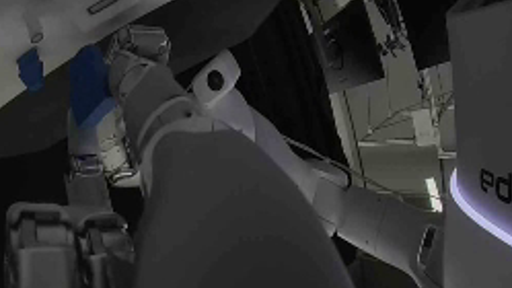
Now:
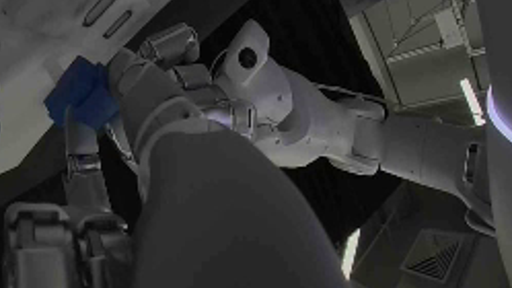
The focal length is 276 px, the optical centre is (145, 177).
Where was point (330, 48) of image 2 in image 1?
[306, 116]
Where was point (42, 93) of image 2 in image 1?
[16, 48]
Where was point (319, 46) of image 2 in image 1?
[297, 111]
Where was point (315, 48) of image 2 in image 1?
[292, 112]
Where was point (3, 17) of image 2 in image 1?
out of view
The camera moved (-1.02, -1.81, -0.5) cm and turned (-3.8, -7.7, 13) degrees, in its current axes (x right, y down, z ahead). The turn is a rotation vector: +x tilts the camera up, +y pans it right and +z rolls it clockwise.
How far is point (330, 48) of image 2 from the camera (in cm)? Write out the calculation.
Match in image 1: (306, 116)
Lens distortion: too large to triangulate
Depth ≈ 111.1 cm
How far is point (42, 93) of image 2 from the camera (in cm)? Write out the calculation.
Match in image 1: (16, 48)
Lens distortion: too large to triangulate
Depth ≈ 21.3 cm
